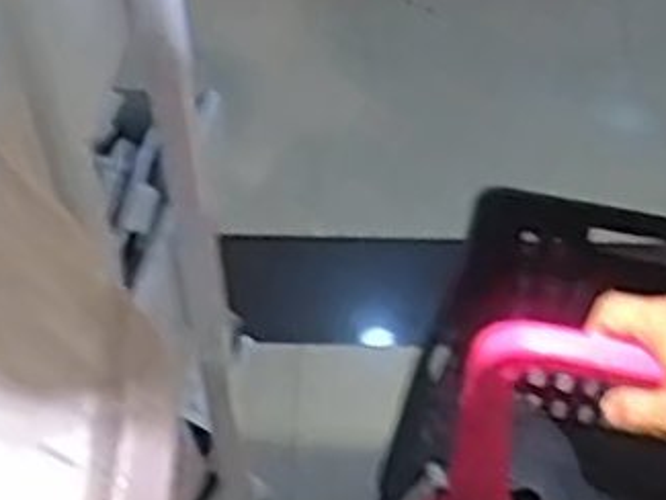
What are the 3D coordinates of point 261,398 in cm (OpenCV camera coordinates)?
(-10.6, 22.1, 185.2)

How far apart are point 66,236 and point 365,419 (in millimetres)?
1517

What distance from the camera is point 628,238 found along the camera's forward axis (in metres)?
1.350

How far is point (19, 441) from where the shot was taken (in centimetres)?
32.8

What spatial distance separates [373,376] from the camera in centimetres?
187.6

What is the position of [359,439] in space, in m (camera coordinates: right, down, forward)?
(0.043, 0.285, 1.856)

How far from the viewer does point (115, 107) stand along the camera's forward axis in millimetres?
892

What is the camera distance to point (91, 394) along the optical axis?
0.360 m

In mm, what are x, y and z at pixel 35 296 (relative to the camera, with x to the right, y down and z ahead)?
(-84, 12, 352)

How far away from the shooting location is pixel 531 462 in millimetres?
1294

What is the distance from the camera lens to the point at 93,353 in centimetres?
37.1

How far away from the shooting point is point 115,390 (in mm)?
375

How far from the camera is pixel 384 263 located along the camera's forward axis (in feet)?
6.928
